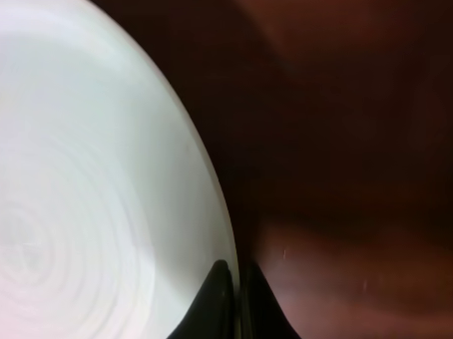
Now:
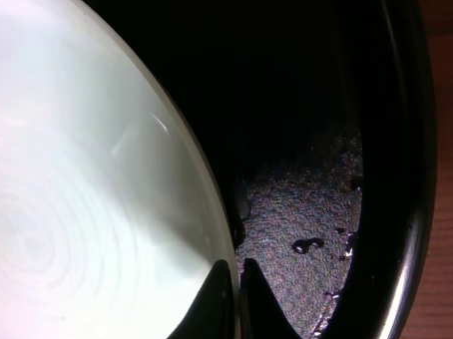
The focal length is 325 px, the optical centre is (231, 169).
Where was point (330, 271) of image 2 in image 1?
out of view
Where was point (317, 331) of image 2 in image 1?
out of view
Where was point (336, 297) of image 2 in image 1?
out of view
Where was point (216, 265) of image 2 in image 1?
on the gripper
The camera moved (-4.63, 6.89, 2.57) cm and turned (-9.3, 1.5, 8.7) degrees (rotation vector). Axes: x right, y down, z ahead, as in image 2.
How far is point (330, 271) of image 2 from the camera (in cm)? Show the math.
Same point in image 1: out of view, so can't triangulate
Depth: about 12.7 cm
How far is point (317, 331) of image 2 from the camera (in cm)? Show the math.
Same point in image 1: out of view, so can't triangulate
Depth: about 13.4 cm
